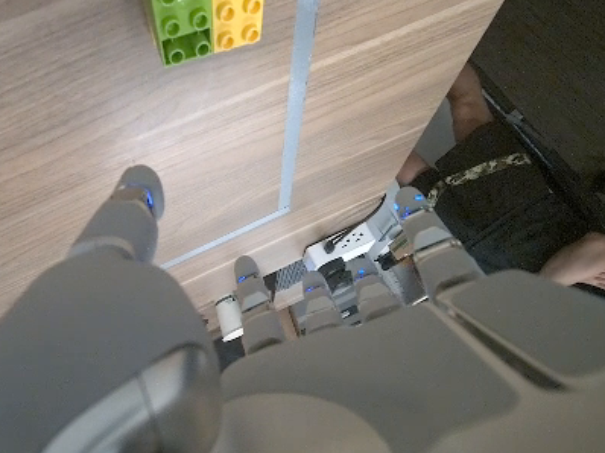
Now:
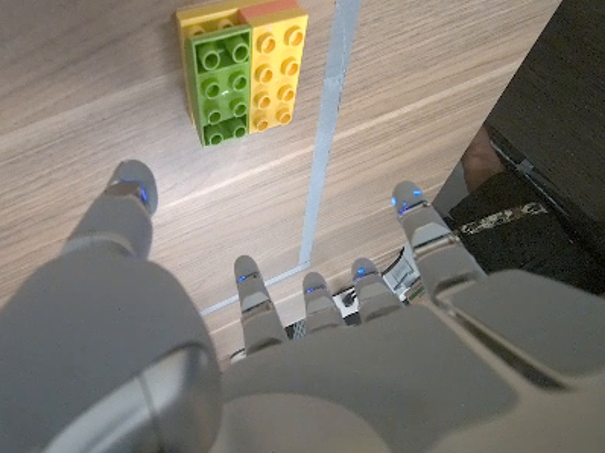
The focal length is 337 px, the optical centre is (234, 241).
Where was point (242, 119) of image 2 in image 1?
[204, 33]
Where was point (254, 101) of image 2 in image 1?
[217, 12]
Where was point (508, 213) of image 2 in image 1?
[492, 164]
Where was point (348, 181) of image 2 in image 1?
[327, 118]
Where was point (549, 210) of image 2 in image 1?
[532, 160]
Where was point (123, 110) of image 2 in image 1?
[75, 22]
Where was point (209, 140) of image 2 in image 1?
[169, 58]
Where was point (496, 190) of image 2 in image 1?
[482, 141]
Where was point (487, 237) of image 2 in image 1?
[470, 188]
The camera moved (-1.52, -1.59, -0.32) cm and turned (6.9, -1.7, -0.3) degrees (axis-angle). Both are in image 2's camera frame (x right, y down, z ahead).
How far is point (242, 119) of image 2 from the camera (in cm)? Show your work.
Match in image 1: (204, 33)
Lens distortion: small, but non-square pixels can throw off triangulation
Estimated depth ≈ 21.5 cm
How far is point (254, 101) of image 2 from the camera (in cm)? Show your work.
Match in image 1: (217, 12)
Lens distortion: small, but non-square pixels can throw off triangulation
Estimated depth ≈ 20.4 cm
